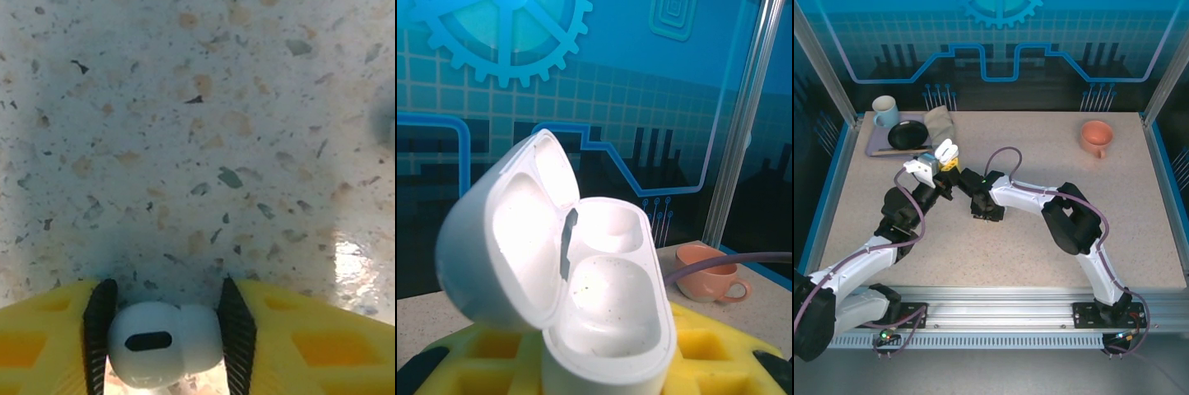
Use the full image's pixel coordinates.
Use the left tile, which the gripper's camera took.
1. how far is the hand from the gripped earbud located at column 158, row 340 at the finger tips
about 0.010 m
